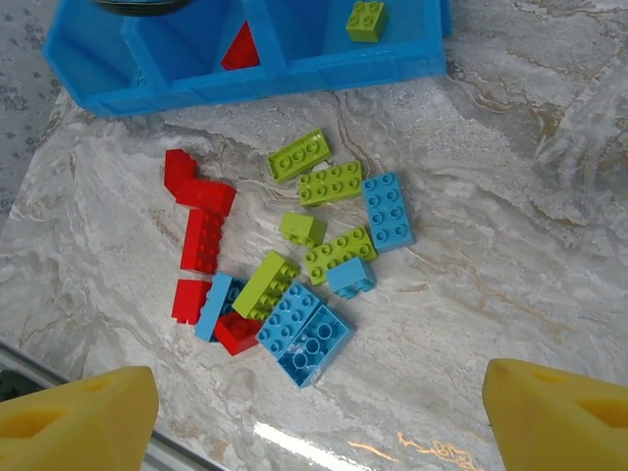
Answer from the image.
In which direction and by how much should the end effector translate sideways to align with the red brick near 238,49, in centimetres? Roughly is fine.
Estimate: 9 cm left.
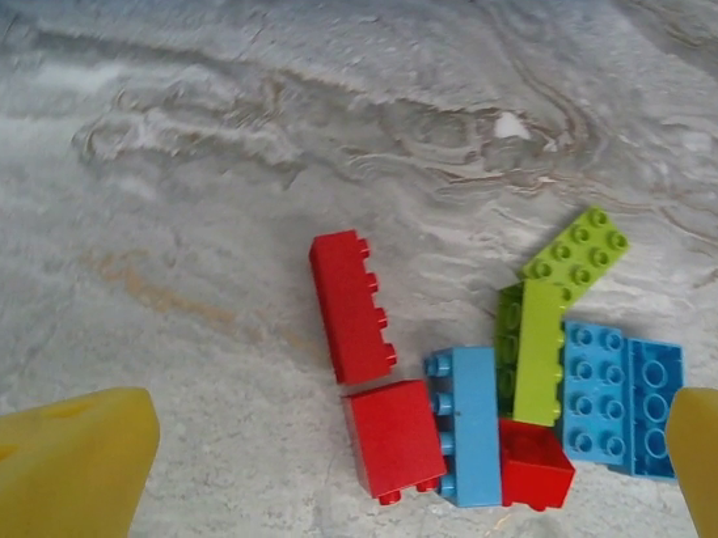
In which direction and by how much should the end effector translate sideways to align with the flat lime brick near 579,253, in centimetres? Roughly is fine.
Estimate: 9 cm right.
